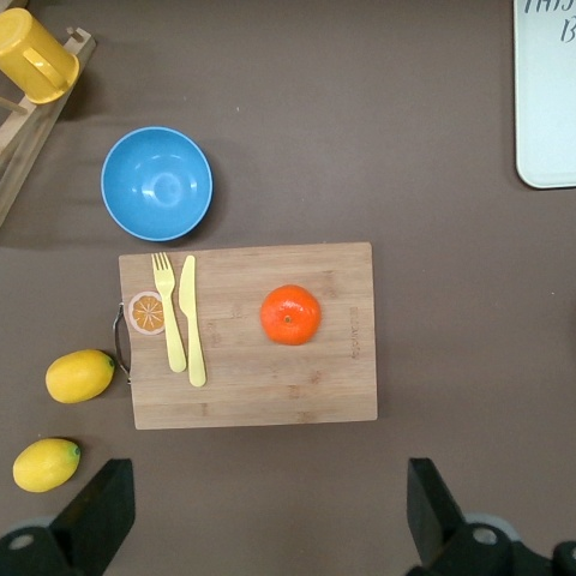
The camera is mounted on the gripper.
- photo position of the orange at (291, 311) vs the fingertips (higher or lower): higher
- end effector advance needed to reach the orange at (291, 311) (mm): 391
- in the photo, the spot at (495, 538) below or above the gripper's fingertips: below
